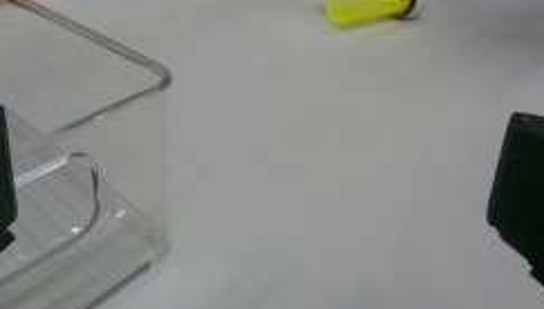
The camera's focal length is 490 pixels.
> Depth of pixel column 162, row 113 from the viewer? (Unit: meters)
About 0.15 m.
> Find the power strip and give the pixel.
I can't answer that: there isn't a power strip in the photo.
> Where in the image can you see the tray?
column 101, row 54
